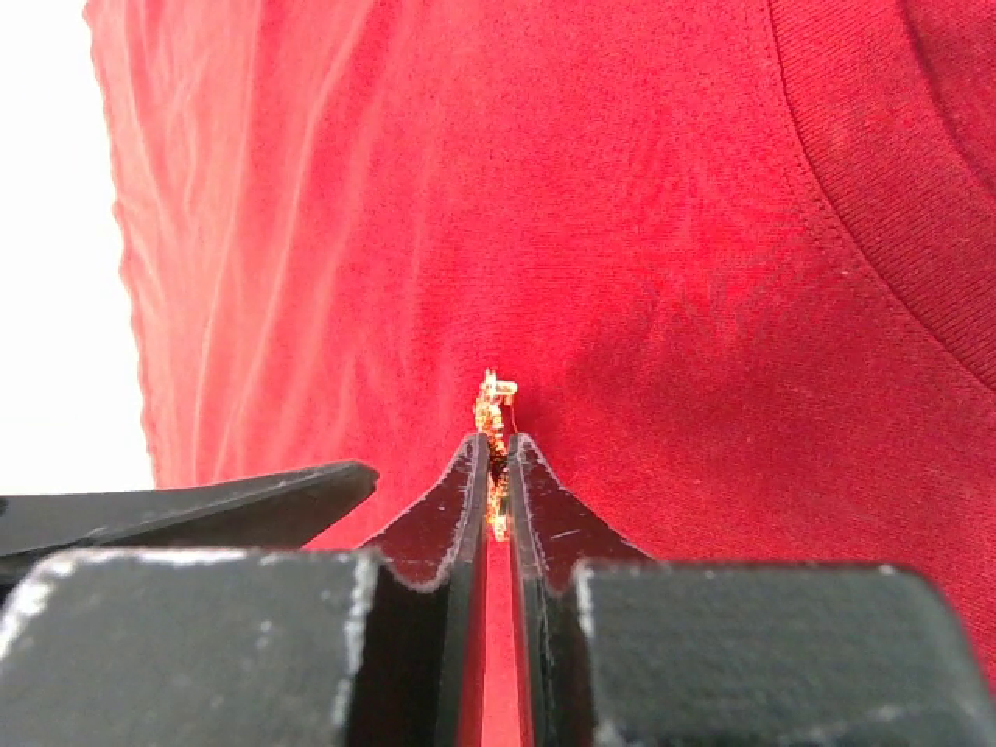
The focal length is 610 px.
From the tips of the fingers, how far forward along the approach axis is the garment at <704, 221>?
2.4 centimetres
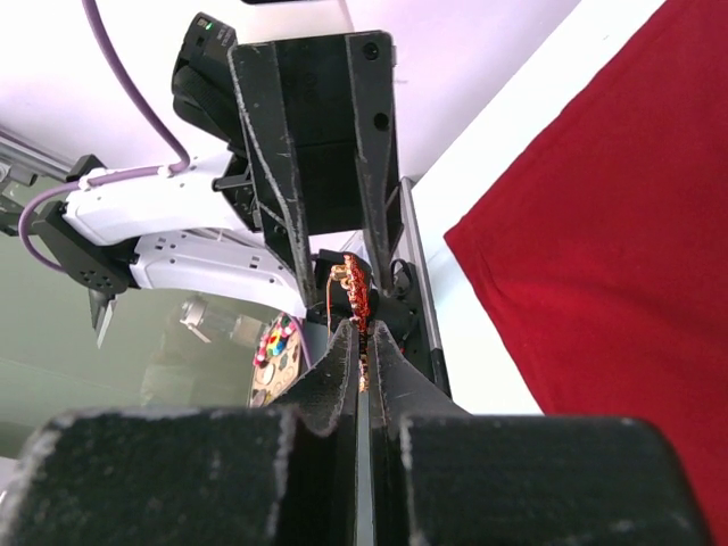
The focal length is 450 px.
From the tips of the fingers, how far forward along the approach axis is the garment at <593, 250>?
17.8 centimetres
